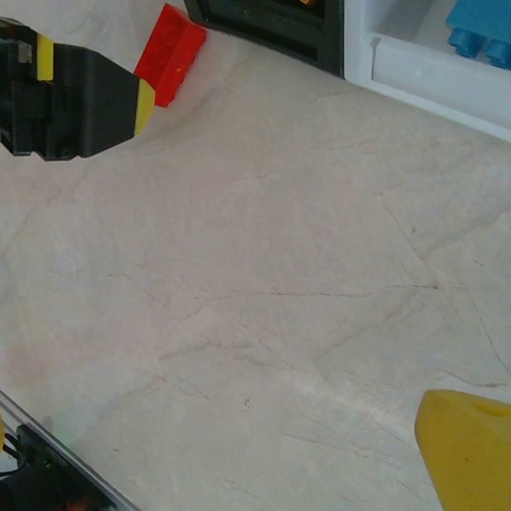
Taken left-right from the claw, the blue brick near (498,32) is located 11.6 centimeters right.
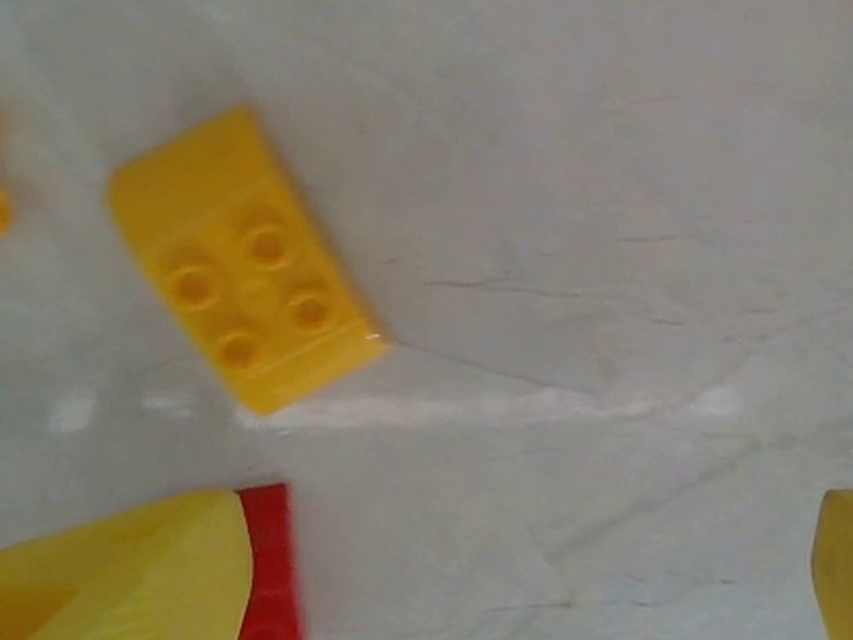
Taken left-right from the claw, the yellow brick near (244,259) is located 5.5 centimeters left.
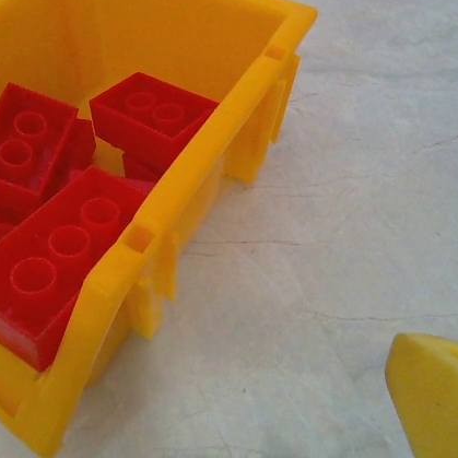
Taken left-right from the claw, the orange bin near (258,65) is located 3.1 centimeters right.
